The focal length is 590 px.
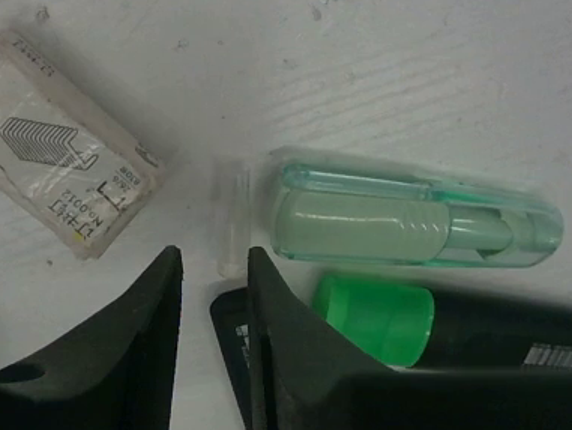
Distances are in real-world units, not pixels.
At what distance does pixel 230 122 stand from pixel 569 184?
0.332 ft

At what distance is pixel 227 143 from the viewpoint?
0.16 meters

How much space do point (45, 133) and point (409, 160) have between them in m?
0.10

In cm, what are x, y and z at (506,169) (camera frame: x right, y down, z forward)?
(6.3, -1.3, 17.3)

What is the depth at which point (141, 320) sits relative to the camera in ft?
0.32

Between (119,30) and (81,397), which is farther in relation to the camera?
(119,30)

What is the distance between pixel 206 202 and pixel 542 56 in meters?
0.10

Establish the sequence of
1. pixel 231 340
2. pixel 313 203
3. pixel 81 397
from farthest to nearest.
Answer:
pixel 231 340 → pixel 313 203 → pixel 81 397

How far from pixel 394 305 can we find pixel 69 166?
9.9 cm

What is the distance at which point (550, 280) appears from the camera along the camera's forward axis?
193mm

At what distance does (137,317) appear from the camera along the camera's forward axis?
3.86 inches

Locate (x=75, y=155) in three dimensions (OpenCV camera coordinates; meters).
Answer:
(-0.052, -0.015, 0.141)

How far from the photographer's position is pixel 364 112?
0.16 m

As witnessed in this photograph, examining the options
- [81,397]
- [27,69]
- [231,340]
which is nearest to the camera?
[81,397]

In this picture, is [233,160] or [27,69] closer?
[27,69]

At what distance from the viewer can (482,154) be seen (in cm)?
16.9

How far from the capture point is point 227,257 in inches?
6.95

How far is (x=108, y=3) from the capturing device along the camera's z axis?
13.9 cm

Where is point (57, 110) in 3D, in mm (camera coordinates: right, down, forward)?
(-55, -25, 135)

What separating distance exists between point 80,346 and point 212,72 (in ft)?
0.28

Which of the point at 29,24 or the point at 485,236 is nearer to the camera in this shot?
the point at 29,24

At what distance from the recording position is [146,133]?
0.16 meters
